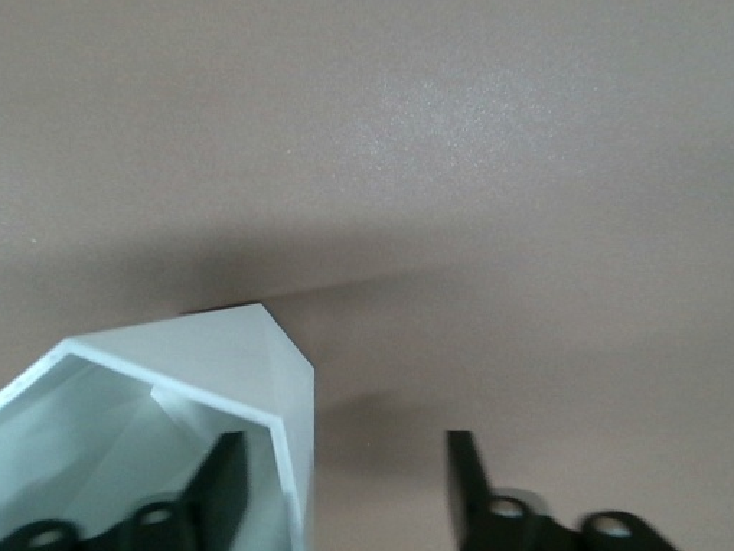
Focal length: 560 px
the spot at (377, 234) behind the spot at (183, 509) (depth): 80 millimeters.
more distant: the spot at (498, 146) or the spot at (273, 406): The spot at (498, 146).
camera-to-spot at (515, 339) distance: 205 millimeters.
the spot at (692, 212) depth (from camera): 199 millimeters.
the spot at (480, 541) distance from lens: 103 millimeters.
